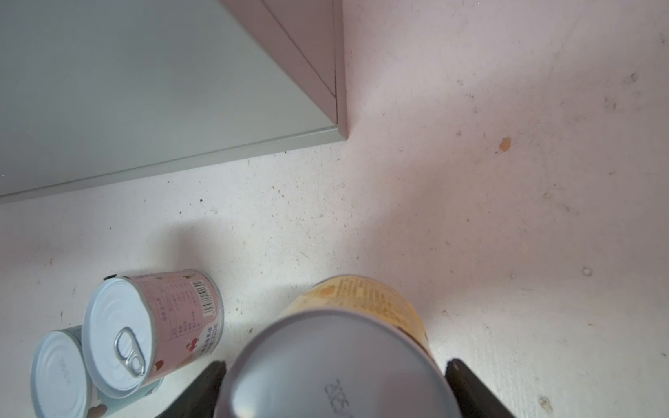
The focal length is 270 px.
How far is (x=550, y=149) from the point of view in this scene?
0.512ft

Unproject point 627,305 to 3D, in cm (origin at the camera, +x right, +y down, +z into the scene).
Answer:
(14.9, 4.6, 13.7)

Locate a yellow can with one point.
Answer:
(367,302)

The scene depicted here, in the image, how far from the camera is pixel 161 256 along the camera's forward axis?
0.26m

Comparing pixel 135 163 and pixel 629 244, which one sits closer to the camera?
pixel 629 244

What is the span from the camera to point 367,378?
7.6cm

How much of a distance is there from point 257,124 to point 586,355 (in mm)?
222

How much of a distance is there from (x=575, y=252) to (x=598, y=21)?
0.12 metres

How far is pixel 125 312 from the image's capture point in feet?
0.61

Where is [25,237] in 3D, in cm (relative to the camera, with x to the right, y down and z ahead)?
(-40.4, 3.5, 35.8)

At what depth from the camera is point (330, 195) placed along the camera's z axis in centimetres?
20.3

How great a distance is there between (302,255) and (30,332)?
0.39m

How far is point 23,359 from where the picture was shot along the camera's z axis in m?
0.34

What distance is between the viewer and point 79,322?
0.30m

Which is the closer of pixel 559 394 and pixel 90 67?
pixel 90 67

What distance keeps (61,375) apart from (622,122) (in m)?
0.41

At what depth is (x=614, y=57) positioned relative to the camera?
0.15 meters

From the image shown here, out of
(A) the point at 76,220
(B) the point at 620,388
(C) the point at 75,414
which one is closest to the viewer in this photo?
(B) the point at 620,388
